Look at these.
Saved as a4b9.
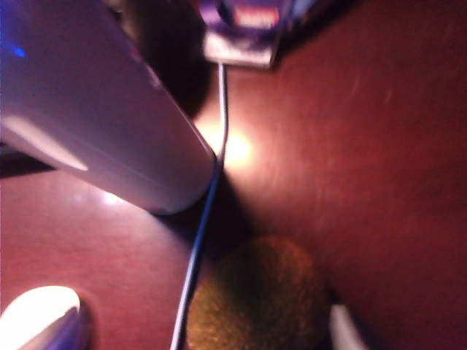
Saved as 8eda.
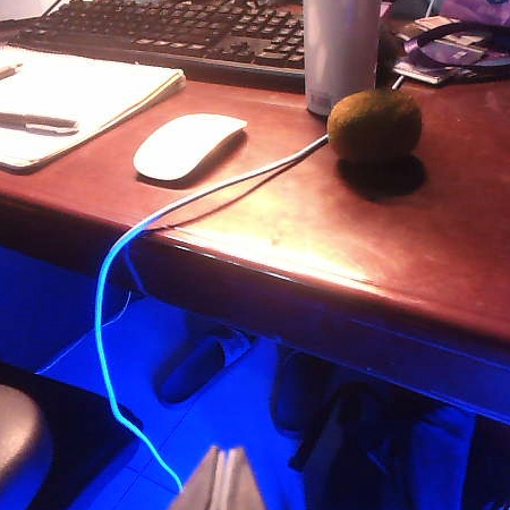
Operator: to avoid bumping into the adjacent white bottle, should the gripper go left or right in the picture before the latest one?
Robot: right
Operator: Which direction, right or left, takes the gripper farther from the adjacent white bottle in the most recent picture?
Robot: left
